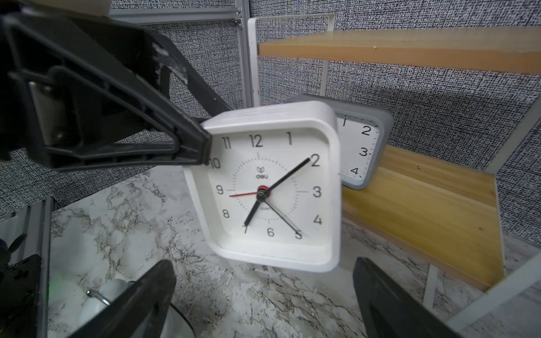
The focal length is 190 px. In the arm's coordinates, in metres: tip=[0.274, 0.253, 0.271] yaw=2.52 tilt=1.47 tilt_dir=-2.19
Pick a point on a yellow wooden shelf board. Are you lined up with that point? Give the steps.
Yellow wooden shelf board: pixel (487, 48)
Spot straight below the gripper: below the image
Offset right in the image ≈ 0.138 m
Offset up in the image ≈ 0.078 m
Image right, in the arm's axes = (cos(yaw), sin(yaw)) = (cos(2.52), sin(2.52)) = (-0.813, 0.582)
Image up, in the arm's axes = (-sin(yaw), cos(yaw)) = (-0.582, -0.813)
Move = offset right · image right + offset up · image up = 0.138 · (-0.813, 0.582) + 0.078 · (-0.582, -0.813) = (-0.158, 0.017) m
Target = tip + move = (0.274, 0.253) + (-0.158, 0.017) = (0.116, 0.270) m
Length of the move = √((-0.158)² + 0.017²) = 0.159 m
Lined up (within 0.02 m)? 0.159 ≥ 0.02, so no
